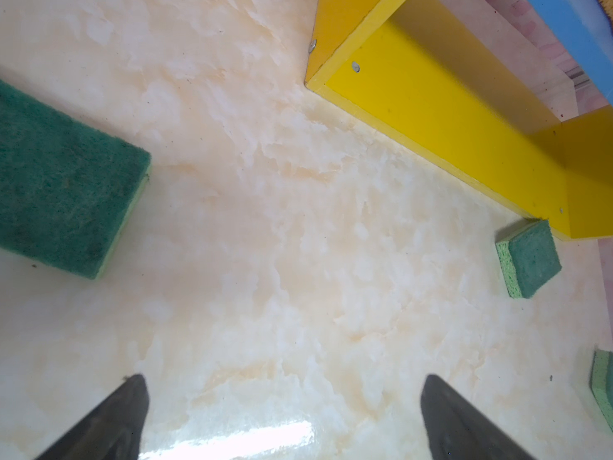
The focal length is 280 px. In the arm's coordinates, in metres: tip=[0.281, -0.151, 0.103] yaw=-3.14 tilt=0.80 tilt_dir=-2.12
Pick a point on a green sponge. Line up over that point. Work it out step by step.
Green sponge: at (8, 175)
Going straight down, the gripper lands at: (207, 345)
Error right in the image ~ -0.101 m
Error up in the image ~ 0.080 m
Image right, in the arm's axes = (cos(yaw), sin(yaw)) = (cos(-3.14), sin(-3.14)) = (-1.000, -0.002)
Image up, in the arm's axes = (-sin(yaw), cos(yaw)) = (0.002, -1.000)
Move = error right * image right + error up * image up = -0.101 * (-1.000, -0.002) + 0.080 * (0.002, -1.000) = (0.101, -0.080) m
New position = tip + move = (0.281, -0.151) + (0.101, -0.080) = (0.382, -0.231) m
Distance to move = sqrt(0.101**2 + (-0.080)**2) = 0.129 m
Lined up before moving (within 0.02 m)? 0.129 >= 0.02, so no
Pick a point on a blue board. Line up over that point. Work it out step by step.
Blue board: at (565, 3)
Going straight down, the gripper lands at: (207, 345)
Error right in the image ~ 0.149 m
Error up in the image ~ 0.175 m
Image right, in the arm's axes = (cos(yaw), sin(yaw)) = (cos(-3.14), sin(-3.14)) = (-1.000, -0.002)
Image up, in the arm's axes = (-sin(yaw), cos(yaw)) = (0.002, -1.000)
Move = error right * image right + error up * image up = 0.149 * (-1.000, -0.002) + 0.175 * (0.002, -1.000) = (-0.149, -0.175) m
New position = tip + move = (0.281, -0.151) + (-0.149, -0.175) = (0.132, -0.326) m
Distance to move = sqrt((-0.149)**2 + (-0.175)**2) = 0.230 m
Lined up before moving (within 0.02 m)? 0.230 >= 0.02, so no
